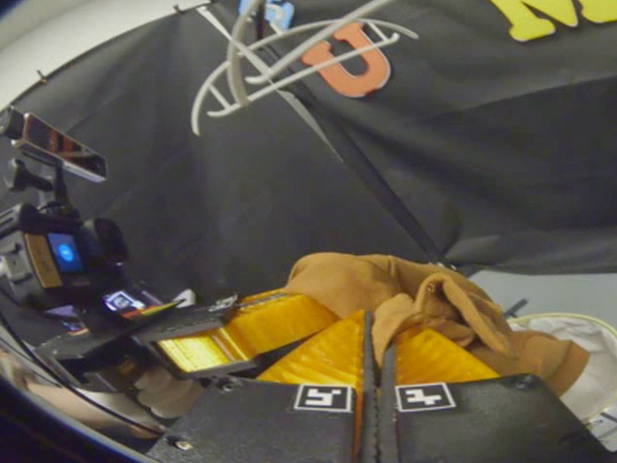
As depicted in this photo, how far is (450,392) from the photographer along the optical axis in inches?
2.47

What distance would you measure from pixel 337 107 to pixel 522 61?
1.832 ft

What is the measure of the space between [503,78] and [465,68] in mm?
104

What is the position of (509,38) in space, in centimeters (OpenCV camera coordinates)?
(43.9, -53.7, 40.5)

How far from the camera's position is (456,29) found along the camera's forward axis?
18.69 inches

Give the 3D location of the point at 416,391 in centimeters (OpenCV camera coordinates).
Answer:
(2.7, 5.2, 6.7)

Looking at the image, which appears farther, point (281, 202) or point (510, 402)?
point (281, 202)

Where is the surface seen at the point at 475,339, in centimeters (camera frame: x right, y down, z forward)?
(7.8, 6.2, 11.7)

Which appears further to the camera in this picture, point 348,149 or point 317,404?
point 348,149

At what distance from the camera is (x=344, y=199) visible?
1003 millimetres

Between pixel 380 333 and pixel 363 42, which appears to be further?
pixel 363 42

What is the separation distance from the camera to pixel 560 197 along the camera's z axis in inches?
25.00

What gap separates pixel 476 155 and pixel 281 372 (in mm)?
848

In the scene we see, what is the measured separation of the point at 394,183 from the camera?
2.993ft

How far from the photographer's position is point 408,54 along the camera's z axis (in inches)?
23.60

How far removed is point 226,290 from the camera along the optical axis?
132.2 cm

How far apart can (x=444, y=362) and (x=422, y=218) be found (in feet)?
3.14

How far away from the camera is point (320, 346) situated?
11.2 centimetres

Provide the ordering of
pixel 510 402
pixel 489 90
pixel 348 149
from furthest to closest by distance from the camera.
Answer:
pixel 348 149 → pixel 489 90 → pixel 510 402

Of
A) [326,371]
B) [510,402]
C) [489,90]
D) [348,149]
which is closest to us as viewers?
[510,402]

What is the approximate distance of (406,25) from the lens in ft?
1.75

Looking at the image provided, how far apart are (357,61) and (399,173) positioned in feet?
1.40

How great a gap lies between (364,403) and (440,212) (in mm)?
970
